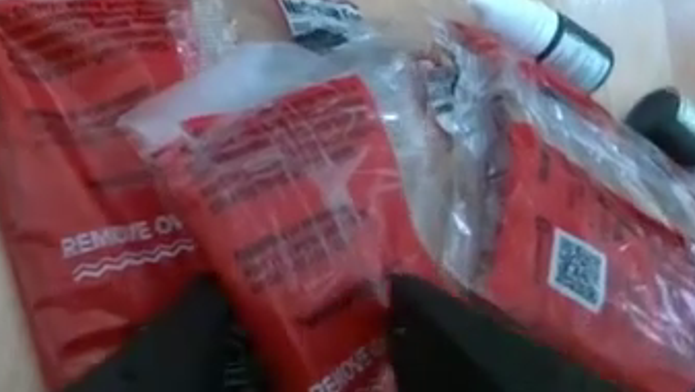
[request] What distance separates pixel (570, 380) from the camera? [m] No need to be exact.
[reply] Roughly 0.07 metres.
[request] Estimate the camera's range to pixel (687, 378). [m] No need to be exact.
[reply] Somewhere near 0.13 metres.
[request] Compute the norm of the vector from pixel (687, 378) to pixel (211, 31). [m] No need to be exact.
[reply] Best guess: 0.10 metres.
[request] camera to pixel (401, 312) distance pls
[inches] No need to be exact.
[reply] About 4 inches.
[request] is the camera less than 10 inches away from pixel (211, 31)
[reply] yes
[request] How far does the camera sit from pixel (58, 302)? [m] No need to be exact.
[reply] 0.09 metres.
